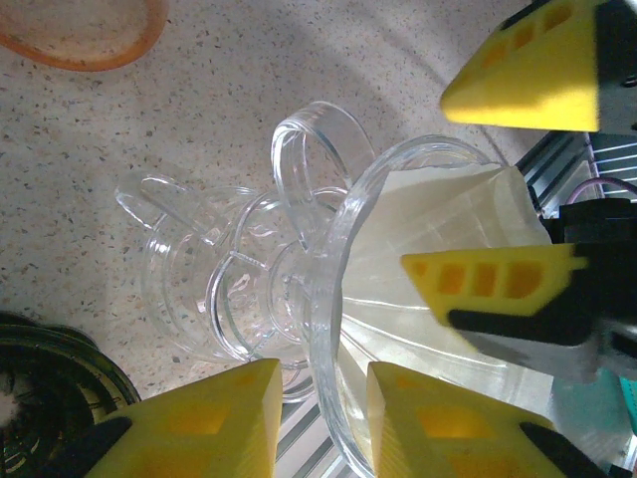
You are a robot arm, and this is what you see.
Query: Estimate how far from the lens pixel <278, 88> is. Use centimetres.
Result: The depth is 28.3 centimetres.
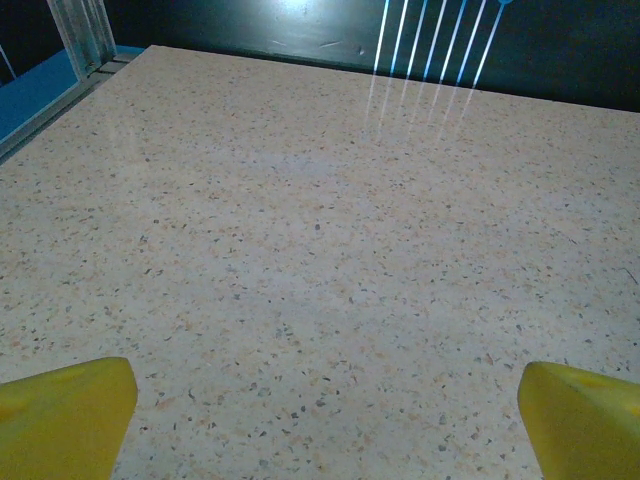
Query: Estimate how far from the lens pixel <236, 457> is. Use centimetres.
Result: The depth is 15.1 centimetres.
